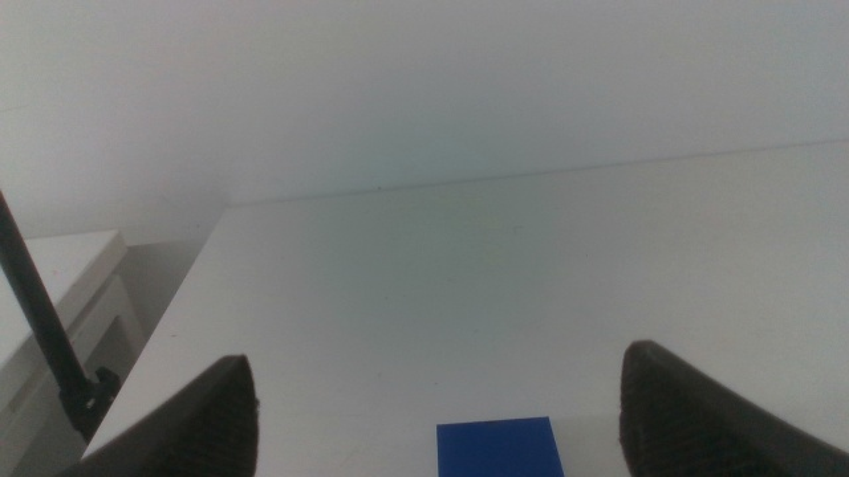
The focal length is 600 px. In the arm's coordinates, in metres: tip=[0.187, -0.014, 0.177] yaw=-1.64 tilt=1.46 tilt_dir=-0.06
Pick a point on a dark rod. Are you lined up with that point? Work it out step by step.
Dark rod: at (40, 318)
Spot straight below the gripper: below the image
Gap right in the image ≈ -0.302 m
Gap up in the image ≈ 0.281 m
Image right, in the arm's axes = (cos(yaw), sin(yaw)) = (cos(-1.64), sin(-1.64)) = (-0.069, -0.998)
Image up, in the arm's axes = (-sin(yaw), cos(yaw)) = (0.998, -0.069)
Move = gap right × image right + gap up × image up = -0.302 × (-0.069, -0.998) + 0.281 × (0.998, -0.069) = (0.301, 0.282) m
Target = tip + move = (0.187, -0.014) + (0.301, 0.282) = (0.488, 0.268) m
Length of the move = √(0.301² + 0.282²) = 0.412 m
Lined up (within 0.02 m)? 0.412 ≥ 0.02, so no
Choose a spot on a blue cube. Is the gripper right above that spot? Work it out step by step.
Blue cube: at (500, 445)
Spot straight below the gripper: below the image
Gap right in the image ≈ 0.020 m
Gap up in the image ≈ 0.095 m
Image right, in the arm's axes = (cos(yaw), sin(yaw)) = (cos(-1.64), sin(-1.64)) = (-0.069, -0.998)
Image up, in the arm's axes = (-sin(yaw), cos(yaw)) = (0.998, -0.069)
Move = gap right × image right + gap up × image up = 0.020 × (-0.069, -0.998) + 0.095 × (0.998, -0.069) = (0.093, -0.027) m
Target = tip + move = (0.187, -0.014) + (0.093, -0.027) = (0.280, -0.041) m
Length of the move = √(0.093² + (-0.027)²) = 0.097 m
Lined up (within 0.02 m)? 0.097 ≥ 0.02, so no
